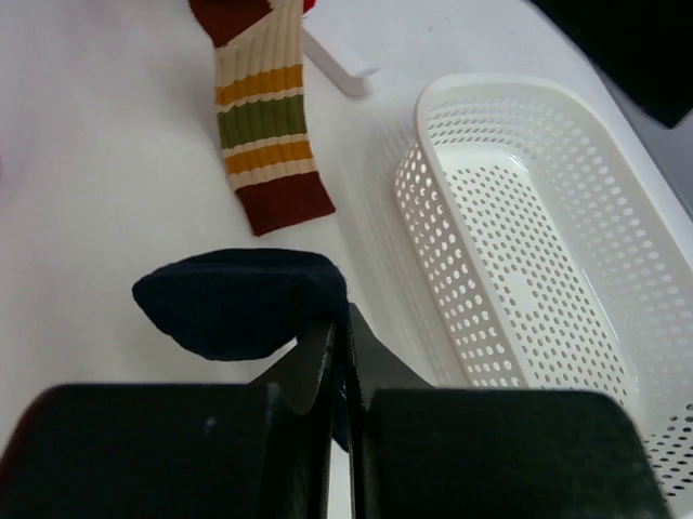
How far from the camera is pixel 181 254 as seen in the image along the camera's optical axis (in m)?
0.29

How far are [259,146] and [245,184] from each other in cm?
3.3

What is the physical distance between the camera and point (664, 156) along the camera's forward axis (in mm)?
665

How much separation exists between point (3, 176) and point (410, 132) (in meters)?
0.33

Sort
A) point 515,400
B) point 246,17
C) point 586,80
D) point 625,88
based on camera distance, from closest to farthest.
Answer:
1. point 515,400
2. point 625,88
3. point 246,17
4. point 586,80

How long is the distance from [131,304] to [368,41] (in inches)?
14.28

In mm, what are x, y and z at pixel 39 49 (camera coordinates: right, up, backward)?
(-225, 156, -307)

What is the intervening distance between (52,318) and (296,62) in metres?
0.23

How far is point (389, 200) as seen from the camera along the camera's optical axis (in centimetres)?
37.9

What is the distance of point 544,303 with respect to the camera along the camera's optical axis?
1.305 ft

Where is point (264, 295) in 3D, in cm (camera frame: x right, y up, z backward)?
(-2.8, -1.2, -14.5)

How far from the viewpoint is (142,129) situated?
0.31 m

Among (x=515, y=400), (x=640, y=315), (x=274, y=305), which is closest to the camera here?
(x=515, y=400)

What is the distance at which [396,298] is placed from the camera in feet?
1.12

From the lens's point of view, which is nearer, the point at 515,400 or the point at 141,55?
the point at 515,400

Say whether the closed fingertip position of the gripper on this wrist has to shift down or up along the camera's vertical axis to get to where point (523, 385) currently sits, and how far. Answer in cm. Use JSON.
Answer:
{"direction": "down", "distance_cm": 5.8}

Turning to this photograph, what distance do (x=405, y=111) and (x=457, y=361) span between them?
254 mm

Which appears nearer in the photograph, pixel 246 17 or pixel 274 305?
pixel 274 305

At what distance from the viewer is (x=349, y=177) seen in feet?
1.22

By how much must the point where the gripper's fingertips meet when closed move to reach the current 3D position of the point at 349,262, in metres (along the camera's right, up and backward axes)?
(0.005, 0.018, -0.189)

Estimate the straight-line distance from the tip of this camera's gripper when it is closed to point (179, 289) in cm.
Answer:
5.7

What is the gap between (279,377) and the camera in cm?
8.2

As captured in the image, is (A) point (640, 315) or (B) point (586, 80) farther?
(B) point (586, 80)

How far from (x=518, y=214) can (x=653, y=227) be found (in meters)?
0.12

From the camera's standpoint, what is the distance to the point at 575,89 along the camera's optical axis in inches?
23.25

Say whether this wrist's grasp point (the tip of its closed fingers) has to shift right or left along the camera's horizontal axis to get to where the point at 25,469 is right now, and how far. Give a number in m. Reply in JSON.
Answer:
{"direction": "left", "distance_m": 0.019}

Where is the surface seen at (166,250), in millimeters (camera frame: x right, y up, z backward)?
(-123, 8, -287)
